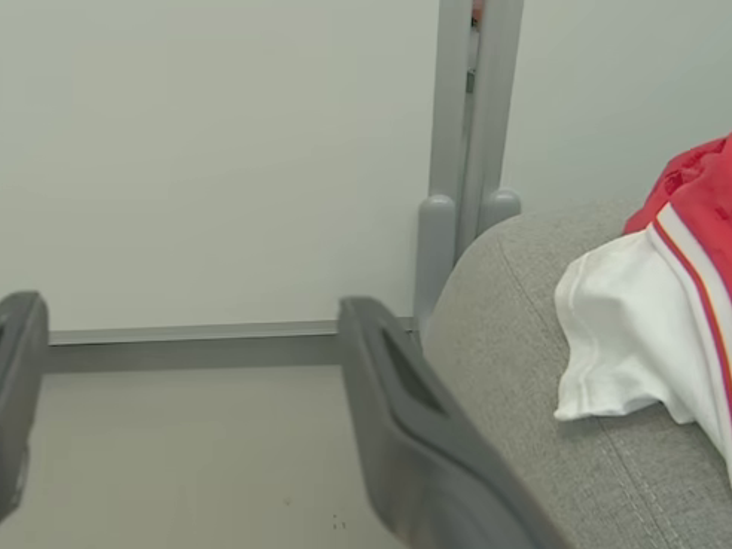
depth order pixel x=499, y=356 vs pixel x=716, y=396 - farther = Pixel x=499, y=356
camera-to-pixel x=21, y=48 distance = 69.7 centimeters
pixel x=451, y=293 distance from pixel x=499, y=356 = 11.7 centimeters
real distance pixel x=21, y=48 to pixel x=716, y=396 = 66.8 centimeters
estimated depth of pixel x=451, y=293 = 58.6 centimeters
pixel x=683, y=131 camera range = 85.4 centimeters
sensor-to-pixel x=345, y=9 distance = 74.0 centimeters
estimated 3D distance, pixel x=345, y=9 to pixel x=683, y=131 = 37.3 centimeters
